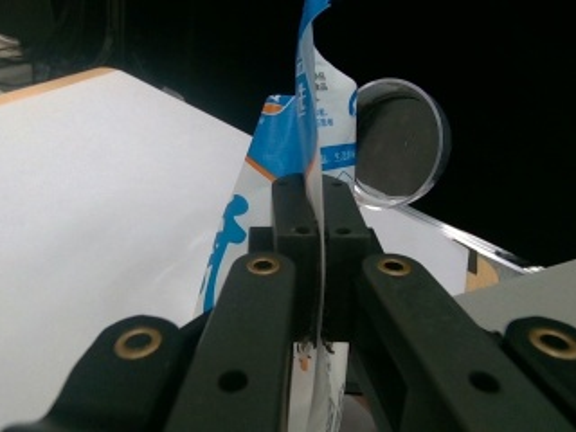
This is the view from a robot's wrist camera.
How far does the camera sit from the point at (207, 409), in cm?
4.7 centimeters
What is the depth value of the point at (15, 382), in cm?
21.9 centimeters
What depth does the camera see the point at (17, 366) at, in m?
0.225 meters
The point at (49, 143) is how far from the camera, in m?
0.380 meters
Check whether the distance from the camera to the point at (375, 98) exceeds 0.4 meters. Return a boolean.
false
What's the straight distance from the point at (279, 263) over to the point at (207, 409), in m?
0.035 meters
